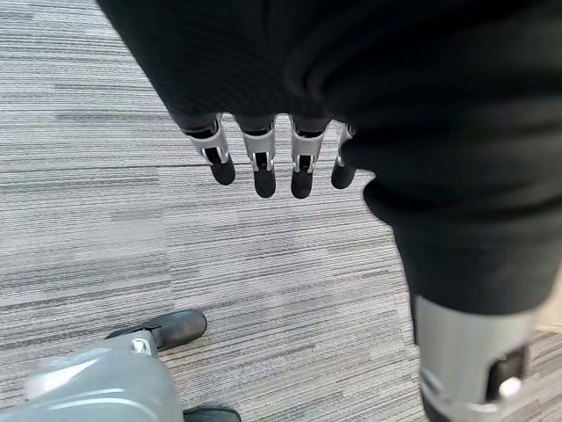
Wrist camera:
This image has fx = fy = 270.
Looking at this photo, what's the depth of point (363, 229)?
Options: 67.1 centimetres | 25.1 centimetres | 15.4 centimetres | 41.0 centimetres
67.1 centimetres
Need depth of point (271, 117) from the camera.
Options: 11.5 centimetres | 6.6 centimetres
11.5 centimetres
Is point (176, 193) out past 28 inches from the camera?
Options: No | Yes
No
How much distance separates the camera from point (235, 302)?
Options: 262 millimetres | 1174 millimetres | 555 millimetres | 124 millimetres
555 millimetres
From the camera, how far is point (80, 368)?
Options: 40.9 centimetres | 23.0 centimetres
23.0 centimetres
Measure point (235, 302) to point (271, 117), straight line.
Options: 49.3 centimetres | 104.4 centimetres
49.3 centimetres
